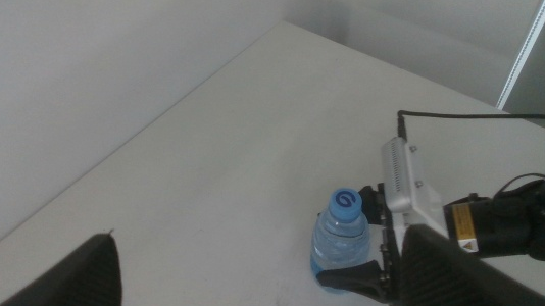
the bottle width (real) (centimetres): 5.9
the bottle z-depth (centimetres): 48.2
